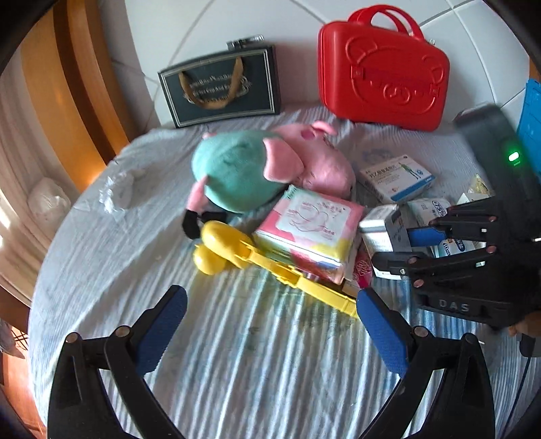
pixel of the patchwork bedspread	patchwork bedspread not found
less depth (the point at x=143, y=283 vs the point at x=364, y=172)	point at x=143, y=283
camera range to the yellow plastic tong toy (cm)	17
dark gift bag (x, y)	x=220, y=87
